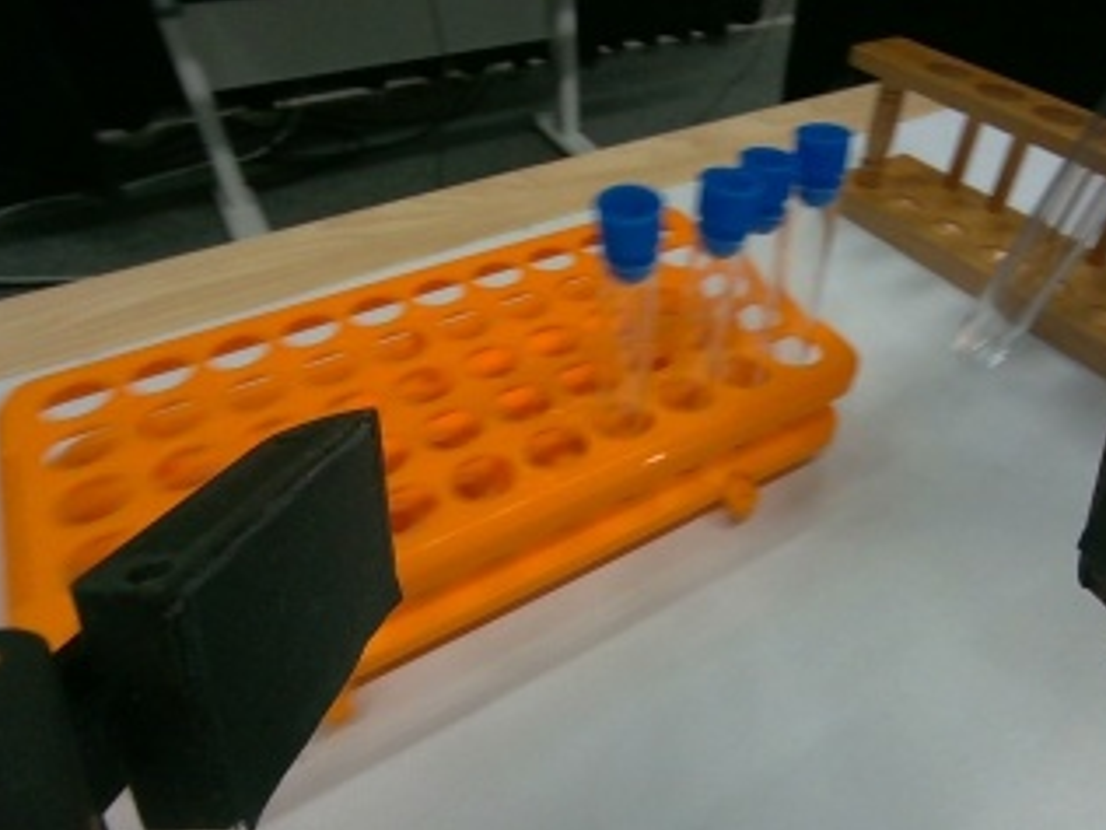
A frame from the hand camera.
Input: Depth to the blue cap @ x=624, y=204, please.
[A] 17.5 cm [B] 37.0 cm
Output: A
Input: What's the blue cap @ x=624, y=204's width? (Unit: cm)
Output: 1.3 cm
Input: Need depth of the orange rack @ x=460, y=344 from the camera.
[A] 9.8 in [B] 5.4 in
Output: A
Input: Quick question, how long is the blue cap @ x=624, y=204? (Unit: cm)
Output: 2.2 cm
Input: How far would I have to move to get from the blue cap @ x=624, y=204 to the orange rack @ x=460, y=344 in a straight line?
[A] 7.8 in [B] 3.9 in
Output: B
